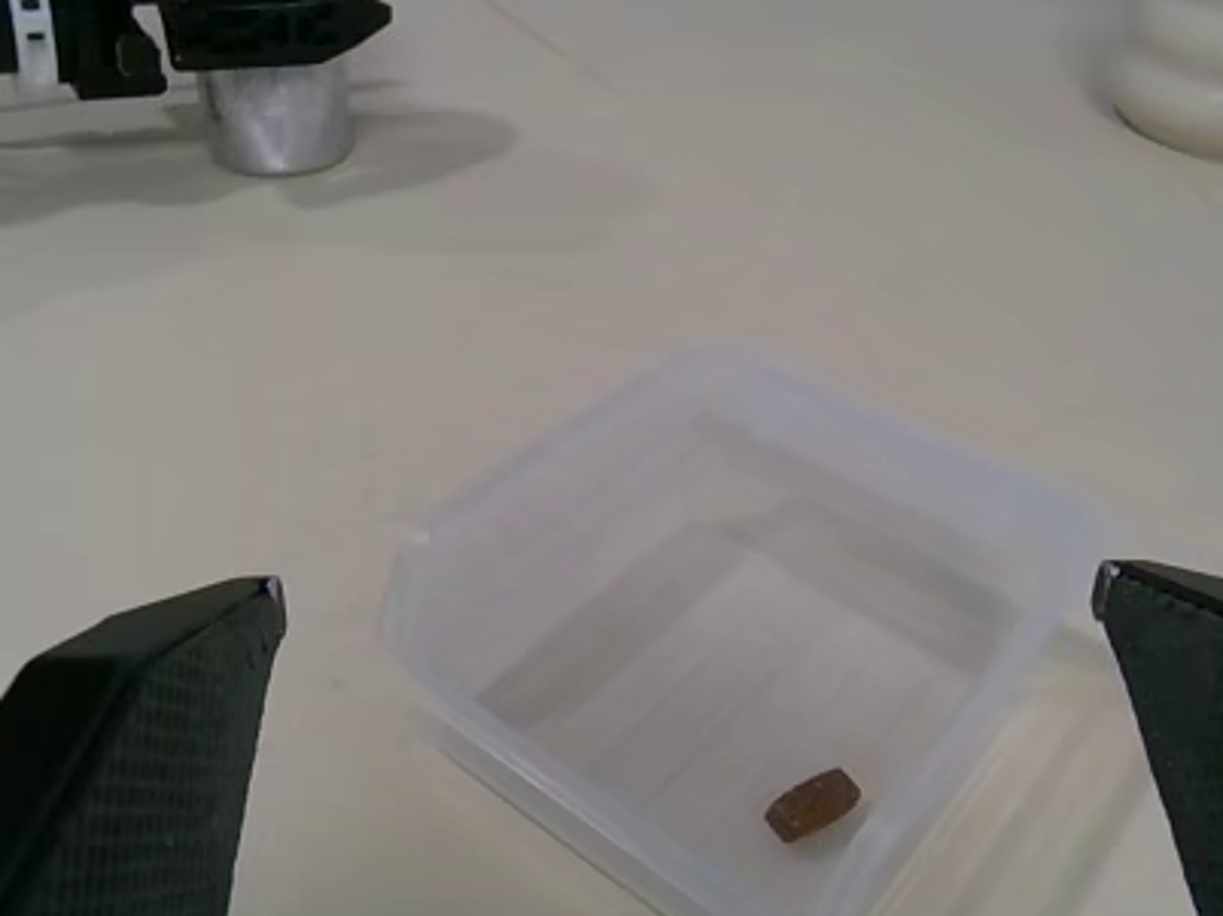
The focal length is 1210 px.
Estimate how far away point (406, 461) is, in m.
0.323
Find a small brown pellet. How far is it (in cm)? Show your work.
Pixel: (810, 804)
Edge pixels: (771, 826), (856, 784)
Size in the image = sqrt((856 - 771)**2 + (826 - 784)**2) = 95 px
Physical size ~ 1.9 cm
Distance = focal length * physical size / size in the image = 1210 * 1.9 / 95 = 24.2 cm
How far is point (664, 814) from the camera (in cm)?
24.1
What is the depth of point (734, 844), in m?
0.237
